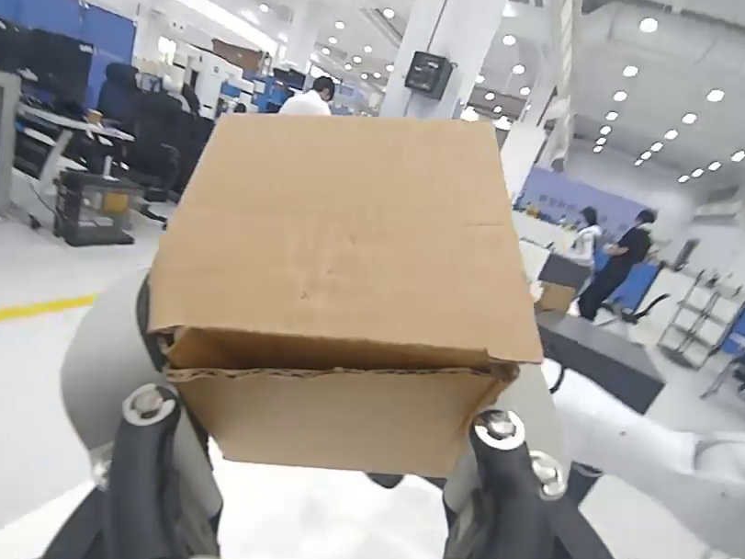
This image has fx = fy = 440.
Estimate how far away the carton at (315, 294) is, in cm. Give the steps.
Real span: about 7.8 cm
Endpoints: (148, 291), (532, 300)
Span in the image = sqrt((532 - 148)^2 + (300 - 291)^2) = 384 px
Distance from the camera = focal length * real span / span in the image = 440 * 7.8 / 384 = 8.9 cm
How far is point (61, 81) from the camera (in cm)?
262.2
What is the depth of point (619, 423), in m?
0.502
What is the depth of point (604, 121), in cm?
733.1
